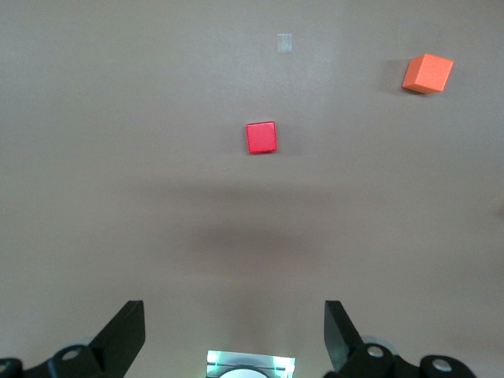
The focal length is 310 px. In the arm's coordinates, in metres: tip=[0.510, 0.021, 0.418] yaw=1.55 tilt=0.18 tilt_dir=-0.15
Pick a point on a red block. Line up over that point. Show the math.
Red block: pixel (261, 134)
Spot straight below the gripper: (253, 166)
Offset right in the picture: about 0.016 m
Offset up in the picture: about 0.062 m
Picture right, in the arm's axes = (cos(yaw), sin(yaw)) = (cos(1.55), sin(1.55)) = (0.021, 1.000)
Picture up, in the arm's axes = (-sin(yaw), cos(yaw)) = (-1.000, 0.021)
Move = offset right * picture right + offset up * picture up = 0.016 * (0.021, 1.000) + 0.062 * (-1.000, 0.021) = (-0.062, 0.017) m
Goal = tip + move = (0.510, 0.021) + (-0.062, 0.017) = (0.448, 0.038) m
Distance to move = sqrt((-0.062)^2 + 0.017^2) = 0.064 m
Already lined up (within 0.02 m)? 0.064 >= 0.02, so no
